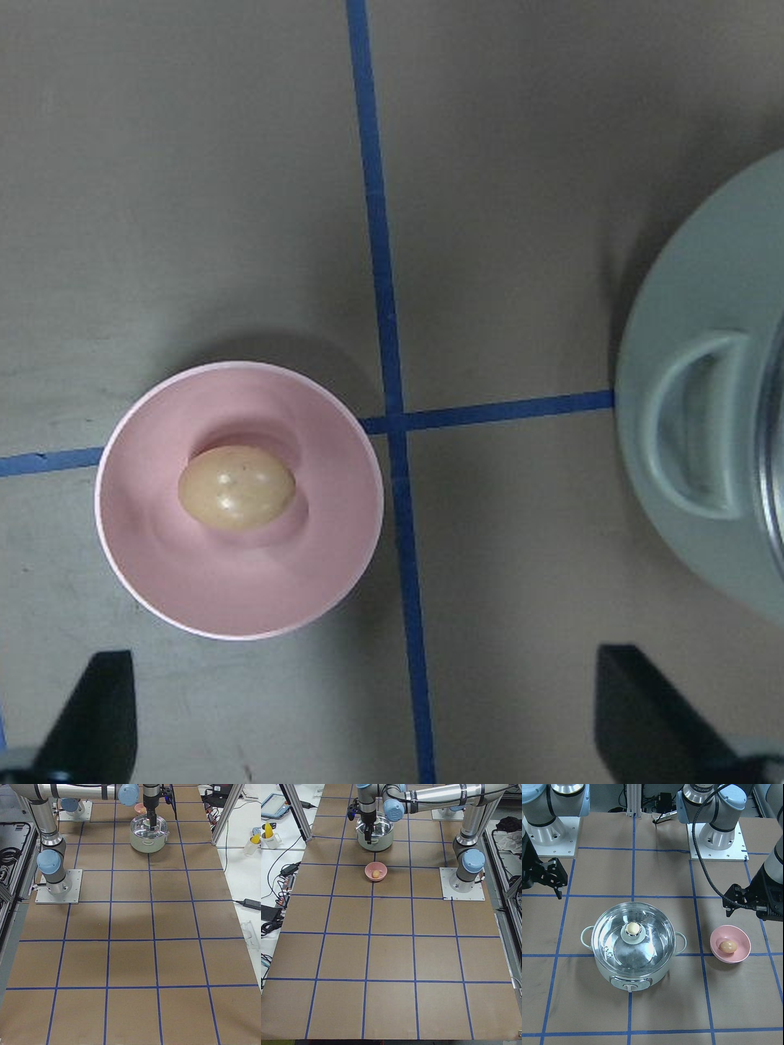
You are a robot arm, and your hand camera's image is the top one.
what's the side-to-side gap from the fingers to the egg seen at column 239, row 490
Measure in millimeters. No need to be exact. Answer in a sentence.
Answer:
The TCP must translate sideways to align with the egg seen at column 239, row 490, by 42 millimetres to the left.
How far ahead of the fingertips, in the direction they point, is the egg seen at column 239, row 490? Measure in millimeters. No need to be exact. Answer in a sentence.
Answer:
Looking down the gripper's axis, the fingertips are behind the egg seen at column 239, row 490 by 200 millimetres.
